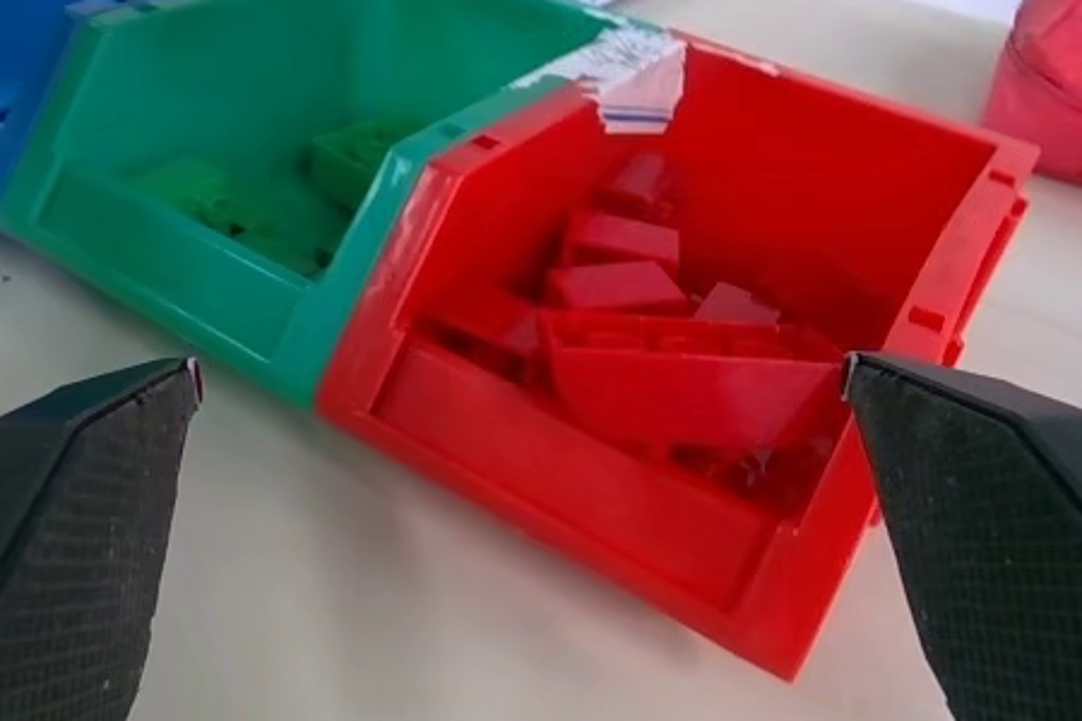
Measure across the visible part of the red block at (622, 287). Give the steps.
True span ≈ 3.4 cm
Endpoints: (547, 287), (676, 287)
Apparent span = 676 - 547 = 129 px
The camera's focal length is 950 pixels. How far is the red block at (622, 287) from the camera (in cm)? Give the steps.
Distance from the camera = focal length · true span / apparent span = 950 · 3.4 / 129 = 25.0 cm
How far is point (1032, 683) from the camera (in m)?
0.07
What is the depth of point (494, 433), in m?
0.21
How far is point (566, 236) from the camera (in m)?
0.27
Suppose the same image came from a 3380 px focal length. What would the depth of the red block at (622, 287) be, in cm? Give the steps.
Distance from the camera = focal length · true span / apparent span = 3380 · 3.4 / 129 = 89.1 cm
